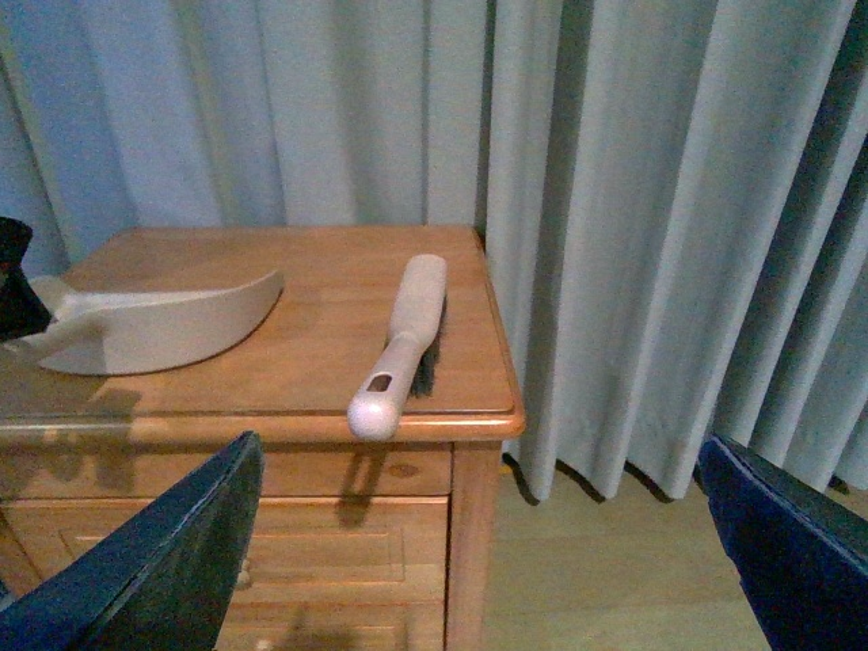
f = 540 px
**Question:** fingertips to the pale dustpan @ (158, 345), forward component along the approach axis only?
Options: 29 centimetres | 59 centimetres | 14 centimetres
**Answer:** 29 centimetres

**Question:** fingertips to the wooden nightstand @ (369, 555), forward component along the approach axis only?
Options: 12 centimetres | 6 centimetres | 3 centimetres | 24 centimetres
**Answer:** 24 centimetres

**Question:** Which way should I jog the tool to line it up with the pale dustpan @ (158, 345), left or right?
Options: left | right
**Answer:** left

**Question:** From the wrist camera's point of view, how high or low is the wooden nightstand @ (369, 555) relative to the gripper's aim?
Options: 34 centimetres down | 34 centimetres up
**Answer:** 34 centimetres down

